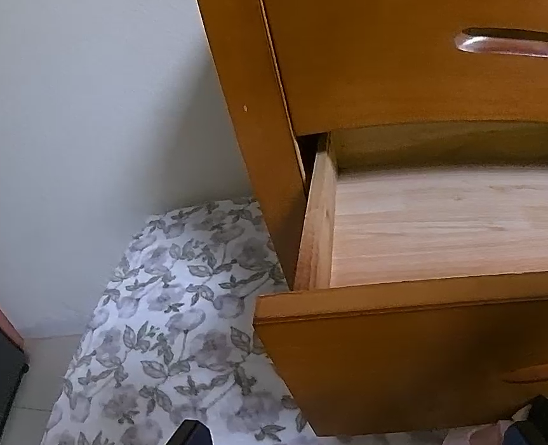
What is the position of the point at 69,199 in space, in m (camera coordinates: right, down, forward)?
(-0.524, -0.088, 0.906)

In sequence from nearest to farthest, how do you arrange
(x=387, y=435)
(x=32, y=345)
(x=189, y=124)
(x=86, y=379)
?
(x=387, y=435), (x=86, y=379), (x=189, y=124), (x=32, y=345)

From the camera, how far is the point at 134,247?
30.74 inches

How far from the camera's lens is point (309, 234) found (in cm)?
27.0

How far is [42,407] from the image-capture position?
104.6 centimetres

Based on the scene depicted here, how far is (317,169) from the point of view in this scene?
0.344 m

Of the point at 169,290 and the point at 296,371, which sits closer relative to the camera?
the point at 296,371

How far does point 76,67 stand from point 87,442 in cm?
68.4

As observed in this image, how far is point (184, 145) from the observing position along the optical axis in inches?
30.48

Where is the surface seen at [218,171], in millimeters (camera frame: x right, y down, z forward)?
(-116, -108, 798)

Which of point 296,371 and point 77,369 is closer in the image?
point 296,371

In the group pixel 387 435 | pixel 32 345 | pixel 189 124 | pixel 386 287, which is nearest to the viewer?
pixel 386 287

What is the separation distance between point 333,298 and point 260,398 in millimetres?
308

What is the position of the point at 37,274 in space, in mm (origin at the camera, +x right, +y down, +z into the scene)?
(-792, 114, 1117)

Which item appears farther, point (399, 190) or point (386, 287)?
point (399, 190)

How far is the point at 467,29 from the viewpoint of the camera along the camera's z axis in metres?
0.246

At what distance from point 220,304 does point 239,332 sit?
6.9cm

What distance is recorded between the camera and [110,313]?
0.641 meters

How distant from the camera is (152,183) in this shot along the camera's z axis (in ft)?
2.767

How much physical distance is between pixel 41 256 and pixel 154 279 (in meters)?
0.634

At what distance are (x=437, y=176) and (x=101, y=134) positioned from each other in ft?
2.267

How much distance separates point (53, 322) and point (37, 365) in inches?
6.88

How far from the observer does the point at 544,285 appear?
147mm
